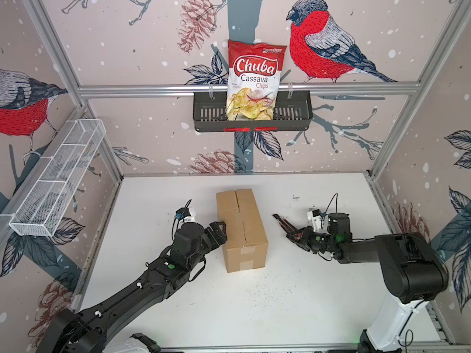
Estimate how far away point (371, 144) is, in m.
1.168
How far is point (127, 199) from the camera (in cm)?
116.2
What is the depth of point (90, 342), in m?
0.408
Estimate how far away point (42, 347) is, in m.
0.427
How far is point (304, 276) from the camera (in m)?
0.923
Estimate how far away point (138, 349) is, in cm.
61.2
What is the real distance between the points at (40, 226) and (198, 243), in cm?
37.8
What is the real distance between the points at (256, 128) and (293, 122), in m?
0.138
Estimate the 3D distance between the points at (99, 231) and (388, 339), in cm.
104.8
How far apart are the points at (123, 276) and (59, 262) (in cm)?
20.2
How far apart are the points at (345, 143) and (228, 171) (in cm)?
53.2
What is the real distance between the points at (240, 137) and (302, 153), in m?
0.294
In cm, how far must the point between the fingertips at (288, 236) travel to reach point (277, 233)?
6.1
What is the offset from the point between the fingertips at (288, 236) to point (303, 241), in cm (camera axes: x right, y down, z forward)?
2.8, 0.3, -10.2
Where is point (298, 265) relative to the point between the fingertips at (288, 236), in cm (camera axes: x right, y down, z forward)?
2.9, 10.0, -2.9
